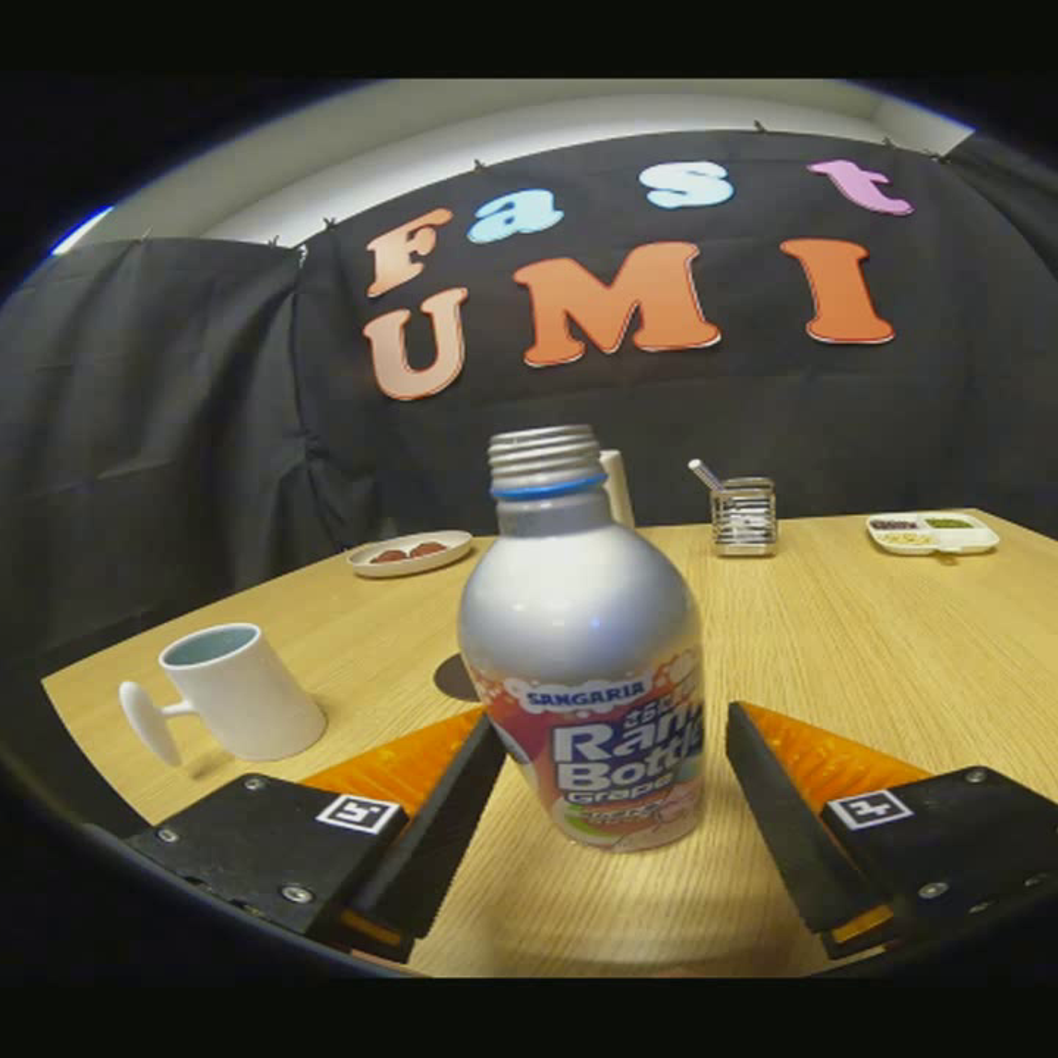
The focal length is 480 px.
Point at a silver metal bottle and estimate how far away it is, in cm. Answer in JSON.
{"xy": [582, 654], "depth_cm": 10.7}
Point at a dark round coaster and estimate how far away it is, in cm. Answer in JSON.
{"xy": [456, 678], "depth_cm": 34.0}
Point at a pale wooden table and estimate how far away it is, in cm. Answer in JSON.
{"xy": [941, 663], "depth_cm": 24.8}
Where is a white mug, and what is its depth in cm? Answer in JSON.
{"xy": [235, 695], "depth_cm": 20.7}
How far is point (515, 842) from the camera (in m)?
0.16
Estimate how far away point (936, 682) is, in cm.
23.0
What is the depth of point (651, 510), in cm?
92.7
